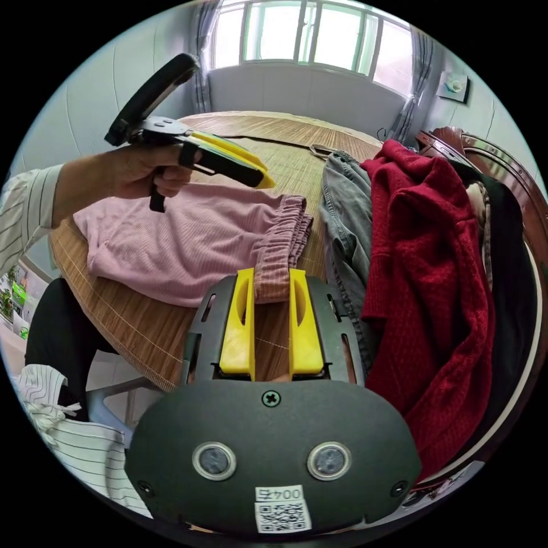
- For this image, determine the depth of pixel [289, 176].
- Somewhere near 48.3 cm.
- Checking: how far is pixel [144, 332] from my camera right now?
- I'd estimate 22.8 cm.
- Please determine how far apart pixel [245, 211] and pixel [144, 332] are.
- Looks like 32.7 cm.
